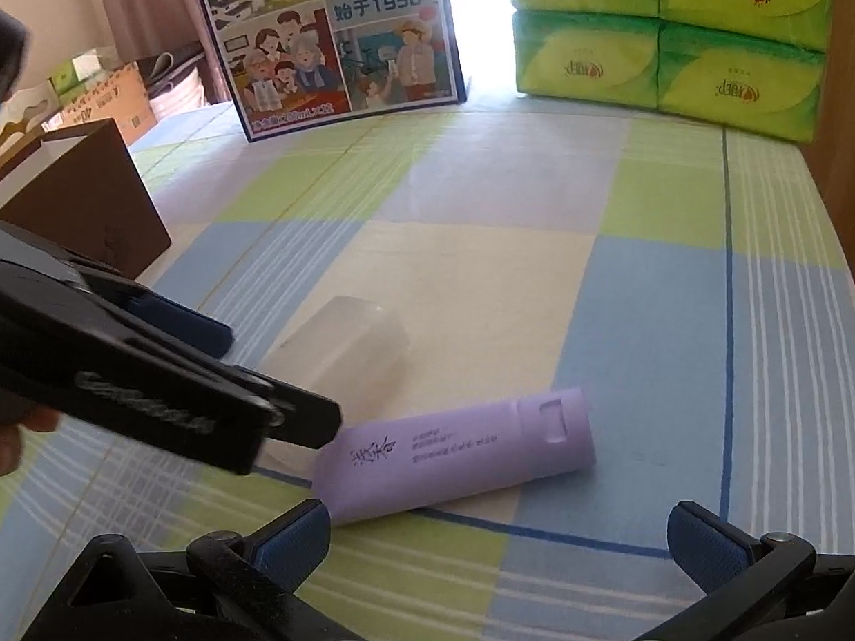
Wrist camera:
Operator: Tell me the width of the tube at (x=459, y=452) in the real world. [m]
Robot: approx. 0.03 m
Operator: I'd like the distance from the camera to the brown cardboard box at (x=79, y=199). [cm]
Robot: approx. 25 cm
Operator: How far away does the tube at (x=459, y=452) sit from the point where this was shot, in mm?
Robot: approx. 185 mm
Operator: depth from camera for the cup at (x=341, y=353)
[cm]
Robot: approx. 21 cm
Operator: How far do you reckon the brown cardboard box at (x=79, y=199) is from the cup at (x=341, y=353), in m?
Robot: approx. 0.26 m
